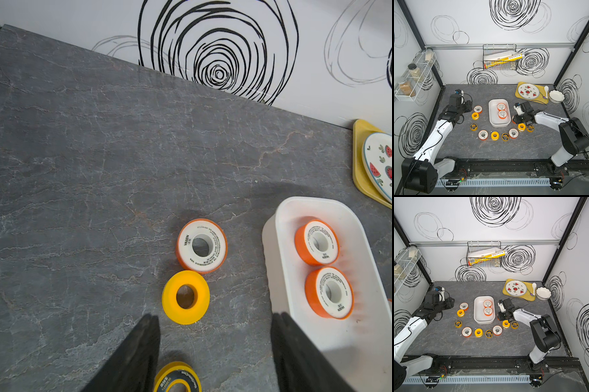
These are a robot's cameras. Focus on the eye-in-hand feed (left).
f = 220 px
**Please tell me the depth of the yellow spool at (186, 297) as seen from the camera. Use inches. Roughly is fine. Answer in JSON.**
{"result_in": 11}

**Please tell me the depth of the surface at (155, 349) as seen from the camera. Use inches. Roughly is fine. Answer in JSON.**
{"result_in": 4}

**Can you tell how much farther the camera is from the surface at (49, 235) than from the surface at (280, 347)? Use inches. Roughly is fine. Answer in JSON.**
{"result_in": 8}

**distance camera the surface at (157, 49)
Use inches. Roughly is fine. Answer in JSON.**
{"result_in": 17}

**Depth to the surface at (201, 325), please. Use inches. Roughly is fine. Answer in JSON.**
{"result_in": 11}

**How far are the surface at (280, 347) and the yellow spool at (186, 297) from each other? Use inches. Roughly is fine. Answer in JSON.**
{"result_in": 9}

